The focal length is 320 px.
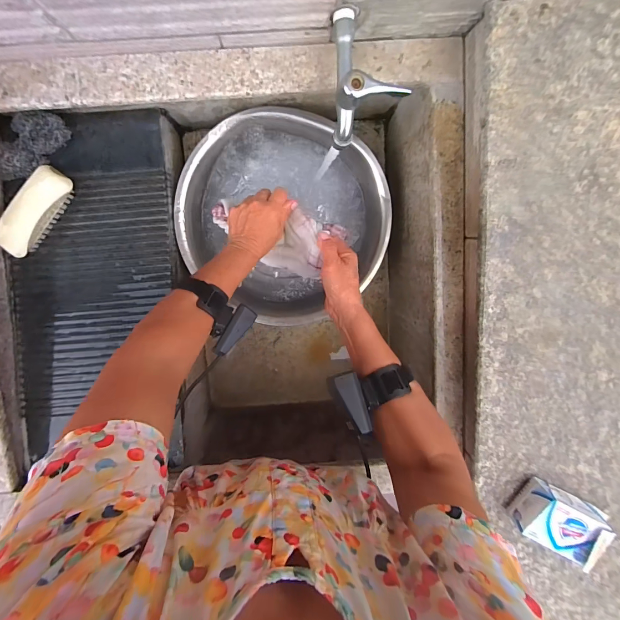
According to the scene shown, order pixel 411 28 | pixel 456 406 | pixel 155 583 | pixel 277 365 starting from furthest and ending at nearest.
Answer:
pixel 277 365 > pixel 456 406 > pixel 411 28 > pixel 155 583

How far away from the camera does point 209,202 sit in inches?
21.10

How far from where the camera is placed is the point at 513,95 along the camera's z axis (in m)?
0.334

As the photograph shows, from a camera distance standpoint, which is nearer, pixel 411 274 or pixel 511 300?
pixel 511 300

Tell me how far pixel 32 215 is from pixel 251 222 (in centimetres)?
30.4

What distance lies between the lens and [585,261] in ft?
1.256

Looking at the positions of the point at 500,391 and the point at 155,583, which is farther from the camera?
the point at 500,391

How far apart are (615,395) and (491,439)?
0.527ft

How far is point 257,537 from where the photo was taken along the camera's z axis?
240mm

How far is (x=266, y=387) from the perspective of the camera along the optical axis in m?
0.665

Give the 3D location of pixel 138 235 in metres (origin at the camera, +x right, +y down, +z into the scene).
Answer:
(-0.263, -0.116, 0.473)

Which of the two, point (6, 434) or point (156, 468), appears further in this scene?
point (6, 434)

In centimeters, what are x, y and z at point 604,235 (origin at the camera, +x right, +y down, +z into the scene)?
(33.8, -8.8, 38.0)

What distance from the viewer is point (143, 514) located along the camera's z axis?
21.7cm

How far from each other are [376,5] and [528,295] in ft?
1.177

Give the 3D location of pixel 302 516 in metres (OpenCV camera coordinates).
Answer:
(-0.007, 0.164, 0.271)

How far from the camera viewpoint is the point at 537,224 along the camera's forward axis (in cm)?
37.2

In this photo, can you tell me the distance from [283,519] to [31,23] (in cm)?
51.1

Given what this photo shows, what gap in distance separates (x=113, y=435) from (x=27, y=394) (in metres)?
0.375

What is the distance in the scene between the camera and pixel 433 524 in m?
0.285

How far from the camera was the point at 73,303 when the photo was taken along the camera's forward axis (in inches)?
18.72

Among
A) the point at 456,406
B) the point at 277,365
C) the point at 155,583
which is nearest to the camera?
the point at 155,583

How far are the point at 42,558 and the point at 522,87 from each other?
0.538 meters
